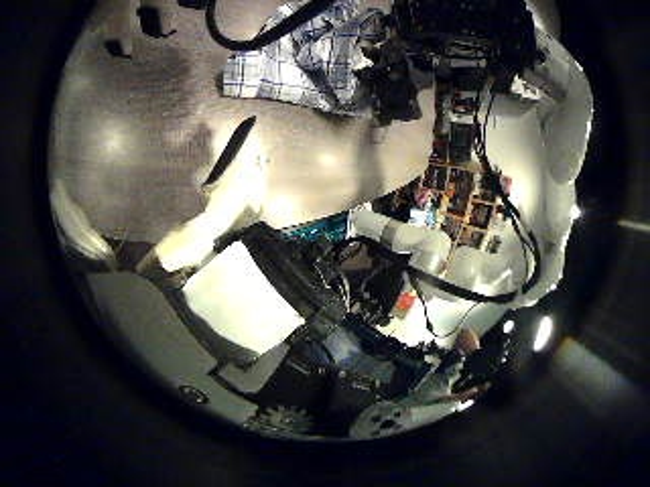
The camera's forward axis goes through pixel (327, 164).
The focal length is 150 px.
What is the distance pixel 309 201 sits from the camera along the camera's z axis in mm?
278

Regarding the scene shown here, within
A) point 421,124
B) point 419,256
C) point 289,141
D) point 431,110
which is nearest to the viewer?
point 289,141

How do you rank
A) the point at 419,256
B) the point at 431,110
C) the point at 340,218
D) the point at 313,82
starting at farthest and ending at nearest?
1. the point at 431,110
2. the point at 340,218
3. the point at 419,256
4. the point at 313,82

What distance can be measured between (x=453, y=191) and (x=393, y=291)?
176.9 centimetres

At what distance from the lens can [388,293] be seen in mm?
1855

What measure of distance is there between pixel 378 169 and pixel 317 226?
0.789 ft

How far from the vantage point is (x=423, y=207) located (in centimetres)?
153.1

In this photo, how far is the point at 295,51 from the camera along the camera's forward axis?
168 millimetres

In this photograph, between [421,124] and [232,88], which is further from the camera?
[421,124]

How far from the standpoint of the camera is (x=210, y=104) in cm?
14.8

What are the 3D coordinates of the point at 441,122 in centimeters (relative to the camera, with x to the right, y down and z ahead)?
(182.1, -66.3, 204.7)

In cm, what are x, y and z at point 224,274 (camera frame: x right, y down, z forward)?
(-17.5, 18.9, 19.1)

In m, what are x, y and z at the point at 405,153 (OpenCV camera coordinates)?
(0.292, -0.042, 0.540)

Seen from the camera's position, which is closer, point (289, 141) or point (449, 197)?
point (289, 141)

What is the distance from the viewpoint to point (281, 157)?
0.227m

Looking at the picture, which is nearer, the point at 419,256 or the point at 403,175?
the point at 419,256

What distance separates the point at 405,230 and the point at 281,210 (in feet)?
1.181

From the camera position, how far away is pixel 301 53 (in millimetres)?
165

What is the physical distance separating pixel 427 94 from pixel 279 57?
0.844 metres

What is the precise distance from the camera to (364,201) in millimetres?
402

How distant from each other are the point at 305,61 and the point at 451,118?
2.392 metres

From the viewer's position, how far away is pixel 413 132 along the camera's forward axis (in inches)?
22.68

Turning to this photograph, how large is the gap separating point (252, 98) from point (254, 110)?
0.017 meters
